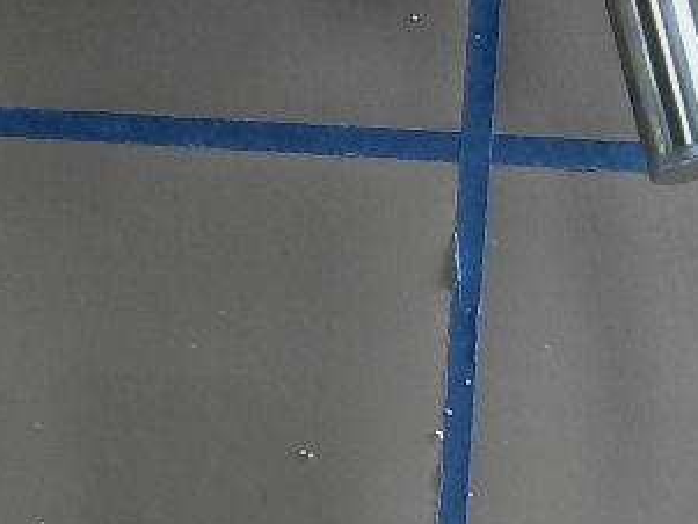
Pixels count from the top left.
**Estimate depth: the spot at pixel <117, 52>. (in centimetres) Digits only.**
37.4

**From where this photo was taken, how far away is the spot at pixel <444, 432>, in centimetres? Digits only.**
35.1

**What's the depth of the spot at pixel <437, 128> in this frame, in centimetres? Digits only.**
35.7

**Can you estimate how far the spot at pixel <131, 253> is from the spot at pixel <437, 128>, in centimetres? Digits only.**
11.0

